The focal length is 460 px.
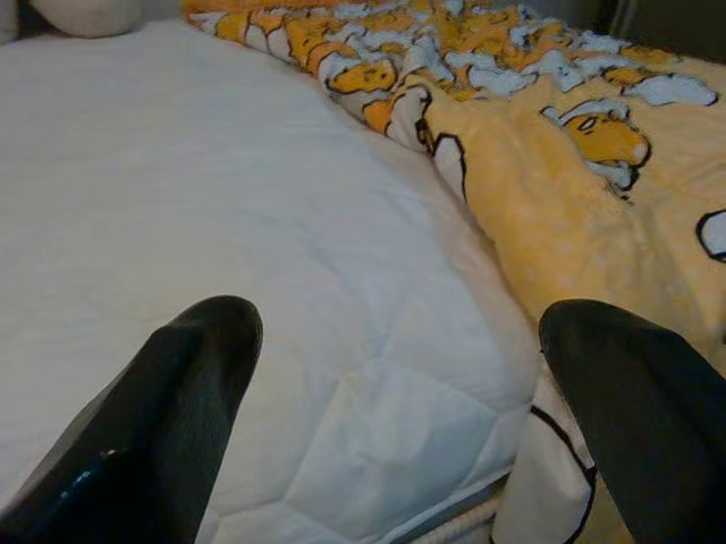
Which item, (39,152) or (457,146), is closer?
(457,146)

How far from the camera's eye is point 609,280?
32.5 cm

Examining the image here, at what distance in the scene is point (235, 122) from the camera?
625 mm

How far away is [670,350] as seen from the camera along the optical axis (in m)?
0.07

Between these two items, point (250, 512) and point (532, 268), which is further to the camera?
point (532, 268)

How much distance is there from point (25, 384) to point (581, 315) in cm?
34.4

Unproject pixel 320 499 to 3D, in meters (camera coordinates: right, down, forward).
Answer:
(-0.029, 0.135, 0.273)

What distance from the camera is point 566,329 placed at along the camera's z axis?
9.5 cm

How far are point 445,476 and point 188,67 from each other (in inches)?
31.63

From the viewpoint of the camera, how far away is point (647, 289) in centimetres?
33.3

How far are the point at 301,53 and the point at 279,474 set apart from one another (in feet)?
2.28

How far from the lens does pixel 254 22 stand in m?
0.90

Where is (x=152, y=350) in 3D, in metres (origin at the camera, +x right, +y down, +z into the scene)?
(-0.034, 0.012, 0.072)

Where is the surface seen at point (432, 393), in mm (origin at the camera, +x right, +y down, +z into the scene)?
(43, 83, 316)

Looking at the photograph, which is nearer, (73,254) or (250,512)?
(250,512)

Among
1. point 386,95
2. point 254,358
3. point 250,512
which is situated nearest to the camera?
point 254,358

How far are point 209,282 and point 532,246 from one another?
256 millimetres

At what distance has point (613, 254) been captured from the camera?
13.36 inches

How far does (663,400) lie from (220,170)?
52.1 centimetres

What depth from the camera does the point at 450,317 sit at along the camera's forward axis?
1.159 feet

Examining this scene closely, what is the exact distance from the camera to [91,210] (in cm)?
46.0

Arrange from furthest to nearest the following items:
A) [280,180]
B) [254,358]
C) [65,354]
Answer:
[280,180]
[65,354]
[254,358]

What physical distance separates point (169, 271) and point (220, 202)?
0.359 feet
